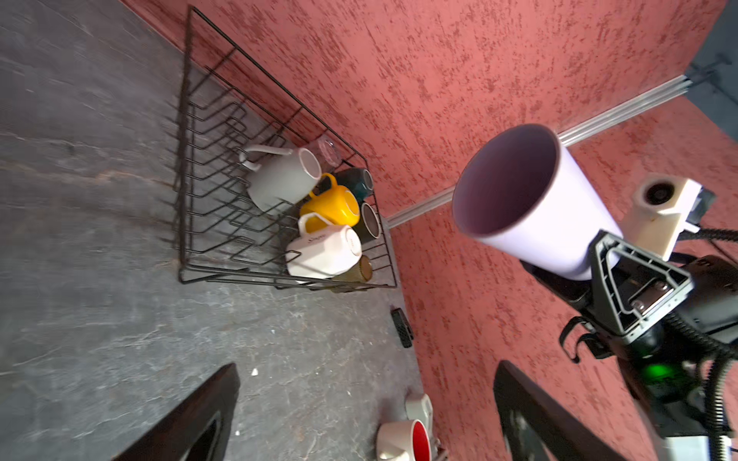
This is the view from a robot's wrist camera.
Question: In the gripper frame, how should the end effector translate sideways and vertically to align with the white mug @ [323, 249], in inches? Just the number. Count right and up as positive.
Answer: (-2.5, -4.8)

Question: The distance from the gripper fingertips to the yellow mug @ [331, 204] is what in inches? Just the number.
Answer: 16.0

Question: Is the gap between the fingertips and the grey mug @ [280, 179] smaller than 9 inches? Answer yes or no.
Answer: no

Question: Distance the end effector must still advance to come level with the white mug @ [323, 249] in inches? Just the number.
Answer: 11.5

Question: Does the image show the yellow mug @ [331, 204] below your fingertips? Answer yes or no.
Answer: no

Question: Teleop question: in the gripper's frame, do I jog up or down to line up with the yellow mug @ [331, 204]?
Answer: down

